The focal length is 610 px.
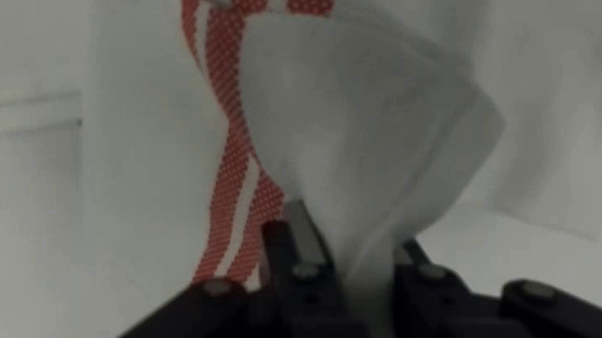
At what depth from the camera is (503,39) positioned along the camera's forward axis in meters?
0.245

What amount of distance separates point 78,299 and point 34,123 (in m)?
0.117

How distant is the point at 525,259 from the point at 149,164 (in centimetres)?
22.8

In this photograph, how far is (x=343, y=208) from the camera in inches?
5.80

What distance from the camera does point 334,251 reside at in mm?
145

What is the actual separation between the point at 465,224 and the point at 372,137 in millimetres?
199

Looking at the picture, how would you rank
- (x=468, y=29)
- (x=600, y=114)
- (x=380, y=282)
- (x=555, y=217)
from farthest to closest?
(x=555, y=217) > (x=600, y=114) > (x=468, y=29) > (x=380, y=282)

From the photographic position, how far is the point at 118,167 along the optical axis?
9.66 inches

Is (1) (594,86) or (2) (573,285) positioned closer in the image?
(1) (594,86)

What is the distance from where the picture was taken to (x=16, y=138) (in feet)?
0.826

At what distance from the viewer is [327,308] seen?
11.7 cm

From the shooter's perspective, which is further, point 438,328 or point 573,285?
point 573,285

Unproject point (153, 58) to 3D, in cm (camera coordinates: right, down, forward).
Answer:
(-5.4, -4.0, 21.8)

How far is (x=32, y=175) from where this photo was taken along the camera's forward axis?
265mm

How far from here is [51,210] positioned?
28.0 centimetres

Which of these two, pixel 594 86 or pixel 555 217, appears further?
pixel 555 217

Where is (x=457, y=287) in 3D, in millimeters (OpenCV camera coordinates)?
(32, 24, 131)

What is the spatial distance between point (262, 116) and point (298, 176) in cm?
2.2

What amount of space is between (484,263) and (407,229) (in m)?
0.232

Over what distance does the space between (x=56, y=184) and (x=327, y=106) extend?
166 millimetres

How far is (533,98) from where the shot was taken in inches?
10.60

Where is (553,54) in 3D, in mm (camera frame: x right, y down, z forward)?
(98, -45, 256)

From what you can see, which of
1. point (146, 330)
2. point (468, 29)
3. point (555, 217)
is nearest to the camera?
point (146, 330)
